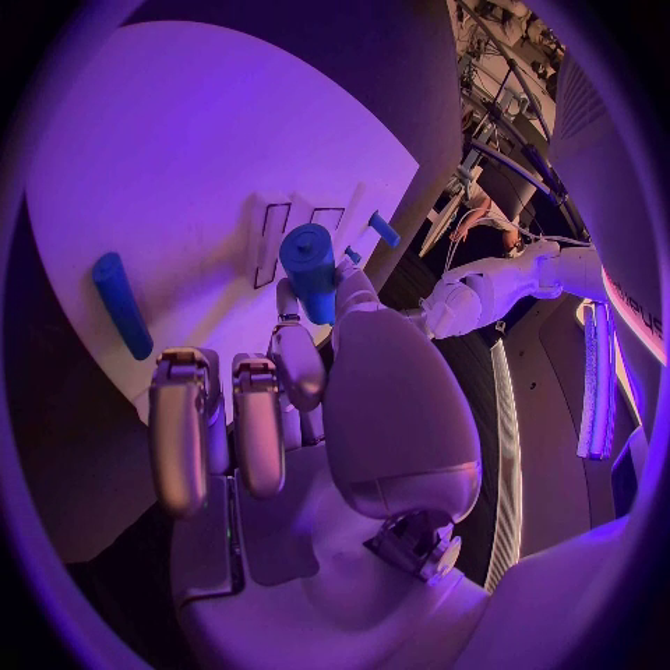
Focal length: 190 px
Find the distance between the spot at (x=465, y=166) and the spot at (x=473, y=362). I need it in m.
In the real scene, the spot at (x=465, y=166) and the spot at (x=473, y=362) are separated by 1.718 meters, point to point.

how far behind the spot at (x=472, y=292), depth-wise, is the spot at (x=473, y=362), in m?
From the viewpoint, the spot at (x=473, y=362) is farther than the spot at (x=472, y=292) by approximately 1.529 meters.

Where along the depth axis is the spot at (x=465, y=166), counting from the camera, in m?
The distance between the lens and the spot at (x=465, y=166) is 0.792 meters.

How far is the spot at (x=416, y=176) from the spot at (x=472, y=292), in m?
The direct distance between the spot at (x=416, y=176) and the spot at (x=472, y=292) works out to 0.196 meters.

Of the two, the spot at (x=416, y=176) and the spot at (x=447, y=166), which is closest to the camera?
Looking at the spot at (x=416, y=176) and the spot at (x=447, y=166), what sits nearer the lens is the spot at (x=416, y=176).

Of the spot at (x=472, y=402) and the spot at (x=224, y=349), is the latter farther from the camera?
no

